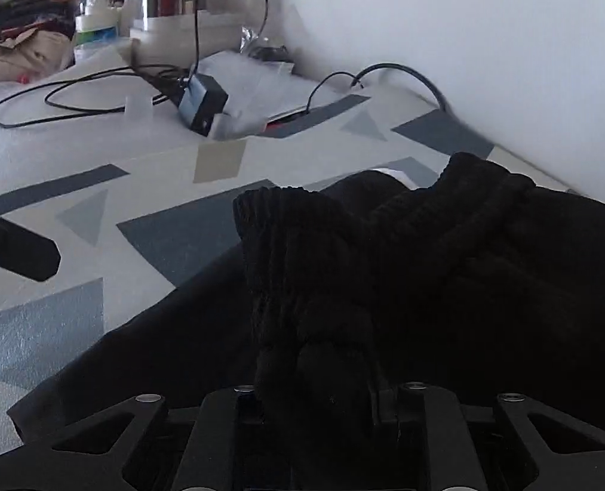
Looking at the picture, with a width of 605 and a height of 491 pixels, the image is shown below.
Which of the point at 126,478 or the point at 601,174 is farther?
the point at 601,174

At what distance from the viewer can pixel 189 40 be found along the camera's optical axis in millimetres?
576

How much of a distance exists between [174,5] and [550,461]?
76.7 cm

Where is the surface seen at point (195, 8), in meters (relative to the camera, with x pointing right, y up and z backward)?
(-0.179, 0.389, -0.646)

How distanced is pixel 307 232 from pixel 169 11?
26.54 inches

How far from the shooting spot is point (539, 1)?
318 millimetres

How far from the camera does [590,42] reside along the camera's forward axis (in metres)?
0.299

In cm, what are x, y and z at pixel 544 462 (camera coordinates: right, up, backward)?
(3.8, -3.5, -5.7)

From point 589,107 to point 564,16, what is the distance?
0.281 feet

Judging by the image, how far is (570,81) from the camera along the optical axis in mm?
328

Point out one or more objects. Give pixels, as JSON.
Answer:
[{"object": "black garment", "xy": [501, 300]}]

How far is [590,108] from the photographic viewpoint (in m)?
0.324

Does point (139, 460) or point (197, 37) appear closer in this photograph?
point (139, 460)

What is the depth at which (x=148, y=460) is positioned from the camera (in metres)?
0.070

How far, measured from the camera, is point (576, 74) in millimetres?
320

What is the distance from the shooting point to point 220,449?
0.225 ft

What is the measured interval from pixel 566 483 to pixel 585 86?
1.258 feet
